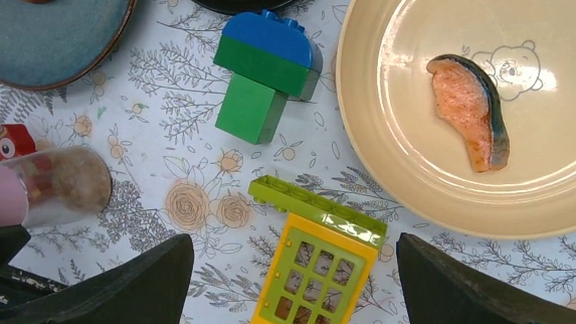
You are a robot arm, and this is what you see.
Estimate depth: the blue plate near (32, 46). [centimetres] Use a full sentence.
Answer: Along the camera's viewing axis, the blue plate near (32, 46) is 31.7 cm out.
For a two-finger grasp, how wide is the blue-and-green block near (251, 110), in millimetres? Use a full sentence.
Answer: To grasp the blue-and-green block near (251, 110), the gripper must open about 41 mm.
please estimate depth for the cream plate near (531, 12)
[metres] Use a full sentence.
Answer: From the viewpoint of this photo, the cream plate near (531, 12) is 0.231 m away.
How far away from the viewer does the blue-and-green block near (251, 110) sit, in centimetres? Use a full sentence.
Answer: The blue-and-green block near (251, 110) appears at a camera distance of 25.8 cm.
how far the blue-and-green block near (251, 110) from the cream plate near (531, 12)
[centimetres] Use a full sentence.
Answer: The Euclidean distance from the blue-and-green block near (251, 110) to the cream plate near (531, 12) measures 17.8 cm.
